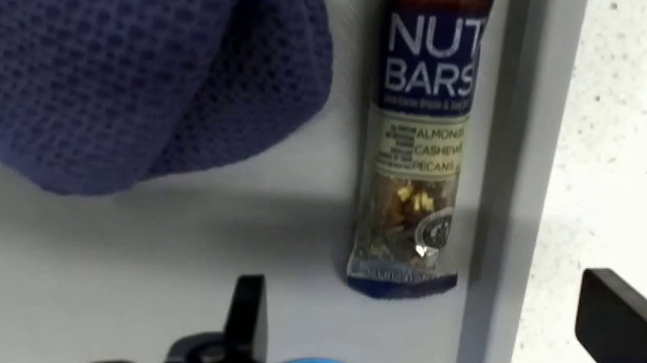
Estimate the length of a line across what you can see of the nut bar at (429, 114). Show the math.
True size: about 3.3 cm
Endpoints: (374, 108), (469, 120)
Size in the image = sqrt((469 - 374)^2 + (120 - 108)^2) = 96 px
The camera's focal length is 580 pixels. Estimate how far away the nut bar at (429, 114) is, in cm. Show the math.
Distance from the camera = focal length * true size / size in the image = 580 * 3.3 / 96 = 19.9 cm
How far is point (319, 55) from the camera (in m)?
0.18
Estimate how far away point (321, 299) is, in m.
0.26
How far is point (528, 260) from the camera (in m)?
0.23
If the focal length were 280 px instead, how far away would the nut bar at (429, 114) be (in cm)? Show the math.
Distance from the camera = focal length * true size / size in the image = 280 * 3.3 / 96 = 9.6 cm
